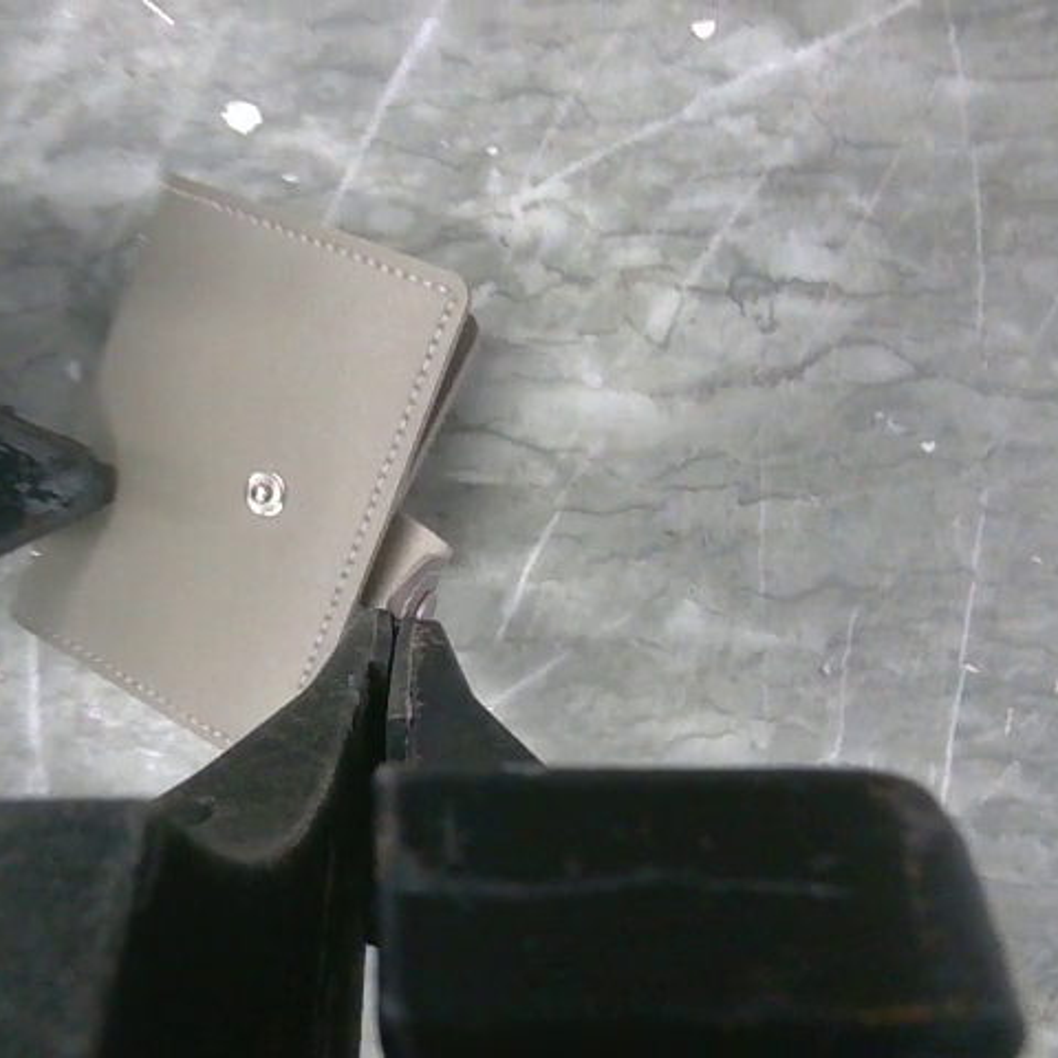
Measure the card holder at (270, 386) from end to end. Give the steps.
Actual size ≈ 10.4 cm
Edge pixels: (177, 719), (353, 238)
Size in the image = √((353 − 177)² + (719 − 238)²) = 512 px
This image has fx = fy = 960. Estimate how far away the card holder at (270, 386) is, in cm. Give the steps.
Distance = focal length × actual size / size in the image = 960 × 10.4 / 512 = 19.5 cm
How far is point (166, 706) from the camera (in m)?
0.20
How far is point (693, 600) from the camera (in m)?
0.20
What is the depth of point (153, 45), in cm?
20.9
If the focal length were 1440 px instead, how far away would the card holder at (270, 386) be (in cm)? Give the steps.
Distance = focal length × actual size / size in the image = 1440 × 10.4 / 512 = 29.2 cm
